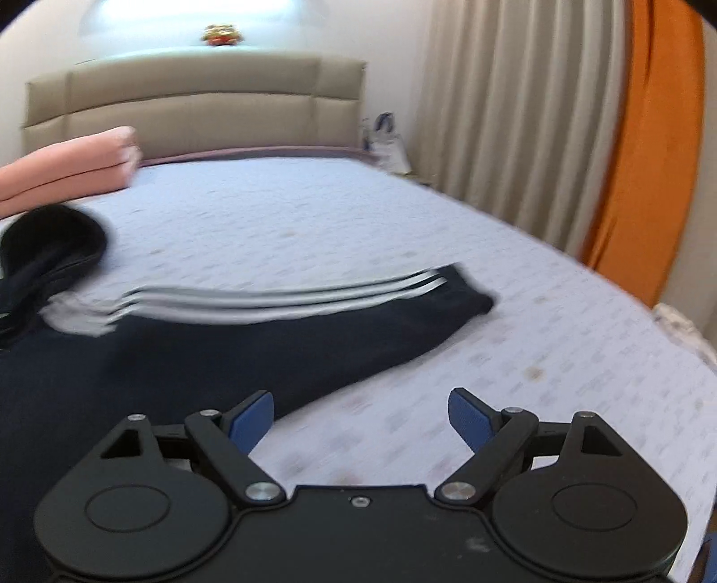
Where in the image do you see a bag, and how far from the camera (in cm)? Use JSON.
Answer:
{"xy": [385, 144], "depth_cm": 203.8}

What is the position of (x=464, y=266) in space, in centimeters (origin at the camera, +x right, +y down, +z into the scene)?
(16.0, -7.5, 49.8)

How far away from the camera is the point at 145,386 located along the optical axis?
0.651 ft

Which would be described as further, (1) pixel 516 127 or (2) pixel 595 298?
(1) pixel 516 127

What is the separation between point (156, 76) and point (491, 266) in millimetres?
1692

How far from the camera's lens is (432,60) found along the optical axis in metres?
1.66

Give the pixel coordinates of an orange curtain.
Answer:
(649, 157)

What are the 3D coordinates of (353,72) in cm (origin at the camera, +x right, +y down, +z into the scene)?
(-4.7, -137.3, 154.0)

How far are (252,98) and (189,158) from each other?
44.5 cm

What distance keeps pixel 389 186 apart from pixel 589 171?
854mm

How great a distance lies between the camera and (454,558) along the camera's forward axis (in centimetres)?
4.2

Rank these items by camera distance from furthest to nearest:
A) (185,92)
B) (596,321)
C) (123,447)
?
1. (185,92)
2. (596,321)
3. (123,447)

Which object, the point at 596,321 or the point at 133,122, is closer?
the point at 596,321

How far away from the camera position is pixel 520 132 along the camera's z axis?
4.109ft

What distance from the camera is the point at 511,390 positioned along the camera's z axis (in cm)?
26.6

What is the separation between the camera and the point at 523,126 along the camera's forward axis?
1235 millimetres

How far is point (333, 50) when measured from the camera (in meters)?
1.56

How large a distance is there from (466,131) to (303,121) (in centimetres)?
86.9

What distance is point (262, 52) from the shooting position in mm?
1263
